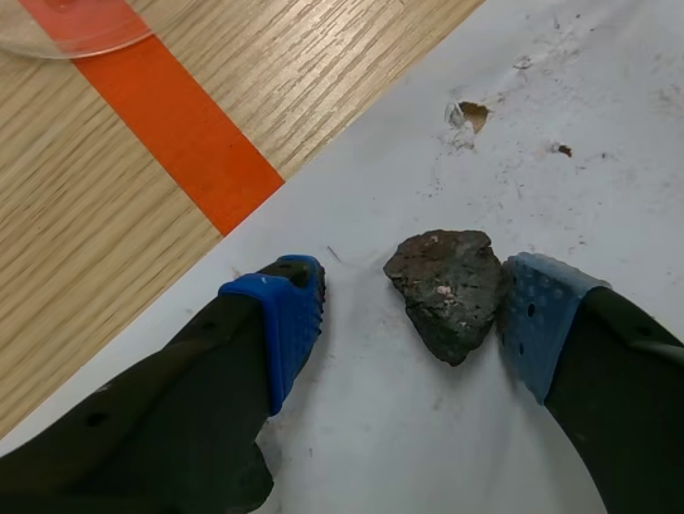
Query: For this image, determine the depth of the white paper at (x=615, y=115).
[A] 728 mm [B] 113 mm [C] 211 mm [D] 392 mm
Result: [B] 113 mm
Query: depth check: the surface at (x=102, y=452) vs the surface at (x=494, y=349), which is farther
[A] the surface at (x=102, y=452) [B] the surface at (x=494, y=349)
Result: [B] the surface at (x=494, y=349)
Query: So which is further, the surface at (x=242, y=364) or the surface at (x=276, y=160)?
[A] the surface at (x=242, y=364) [B] the surface at (x=276, y=160)
Result: [B] the surface at (x=276, y=160)
Query: How far into the scene is the surface at (x=417, y=430), counting from the camera?
[A] 114 mm [B] 196 mm
Result: [A] 114 mm
